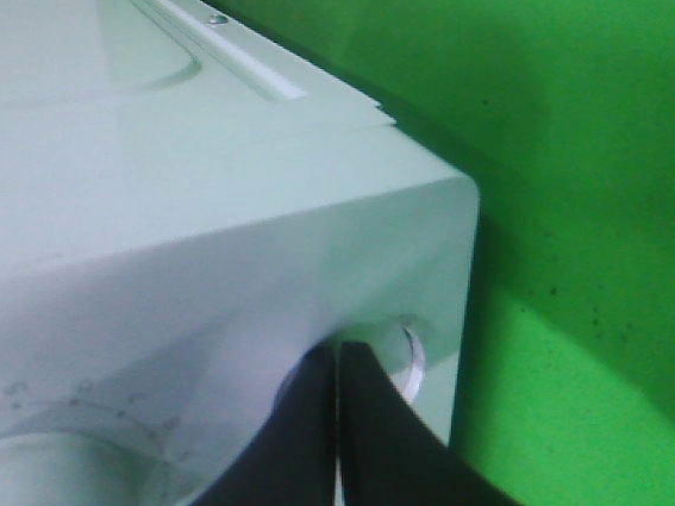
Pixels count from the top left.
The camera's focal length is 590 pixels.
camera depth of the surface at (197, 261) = 96 mm
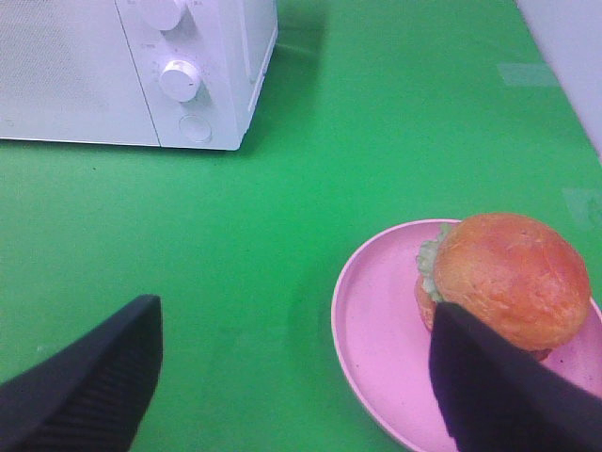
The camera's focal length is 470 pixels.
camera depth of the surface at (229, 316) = 407 mm
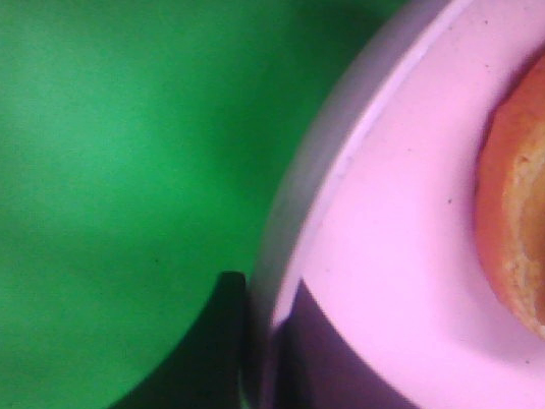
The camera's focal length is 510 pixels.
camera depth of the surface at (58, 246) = 187 mm
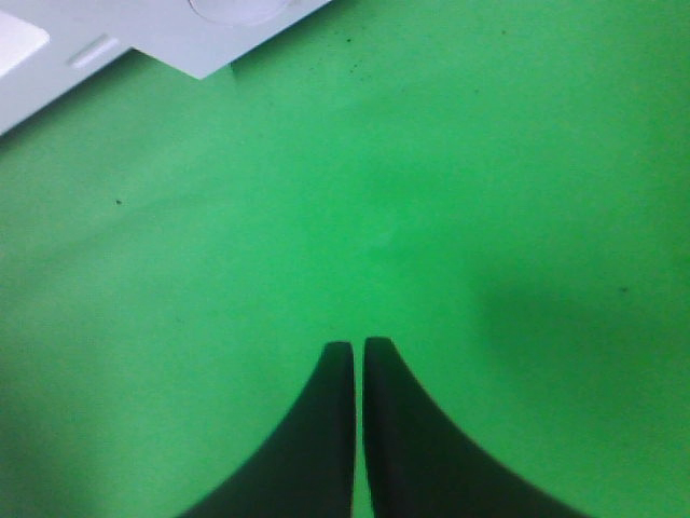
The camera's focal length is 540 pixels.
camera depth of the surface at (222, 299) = 222 mm
